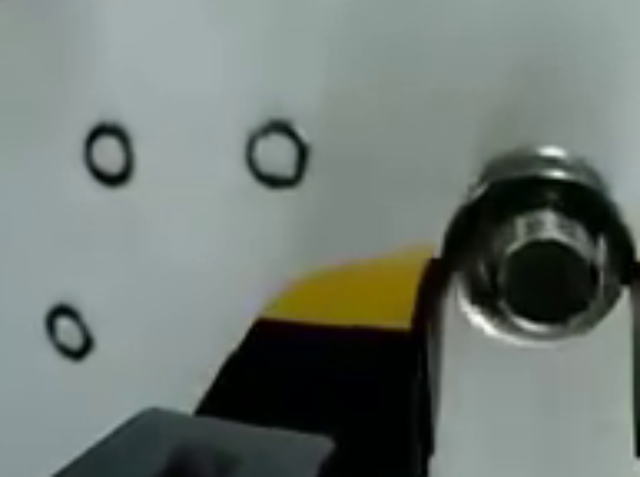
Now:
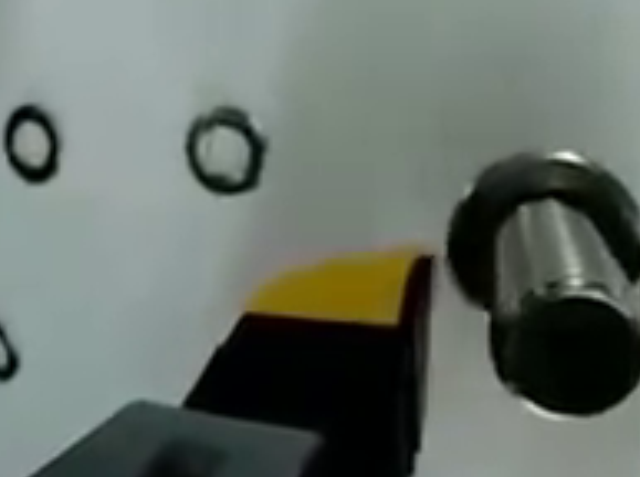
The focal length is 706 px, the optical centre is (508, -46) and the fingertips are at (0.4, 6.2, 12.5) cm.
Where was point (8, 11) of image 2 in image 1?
[80, 42]
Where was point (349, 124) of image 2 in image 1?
[380, 128]
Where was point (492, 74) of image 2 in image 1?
[502, 83]
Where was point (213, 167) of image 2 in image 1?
[269, 168]
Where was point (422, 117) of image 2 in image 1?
[443, 121]
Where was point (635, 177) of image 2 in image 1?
[620, 175]
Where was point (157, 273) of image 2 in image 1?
[219, 260]
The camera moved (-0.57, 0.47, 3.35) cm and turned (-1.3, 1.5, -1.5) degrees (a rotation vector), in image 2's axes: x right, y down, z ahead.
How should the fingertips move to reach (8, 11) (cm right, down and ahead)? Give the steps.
In image 1: (80, 42)
Lens distortion: too large to triangulate
Estimated depth ≈ 14.1 cm
Right of the camera ≈ -12.3 cm
Down from the camera ≈ 1.4 cm
From the fingertips = (right, down, depth) - fingertips = (-12.3, 1.4, 14.1) - (0.4, 6.2, 12.5) = (-12.7, -4.8, 1.6) cm
Between the fingers? no
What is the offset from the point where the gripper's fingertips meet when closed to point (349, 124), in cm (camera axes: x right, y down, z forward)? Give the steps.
In image 1: (380, 128)
Lens distortion: too large to triangulate
Estimated depth ≈ 13.9 cm
Right of the camera ≈ -3.2 cm
Down from the camera ≈ 3.5 cm
From the fingertips = (right, down, depth) - fingertips = (-3.2, 3.5, 13.9) - (0.4, 6.2, 12.5) = (-3.6, -2.7, 1.4) cm
Between the fingers? no
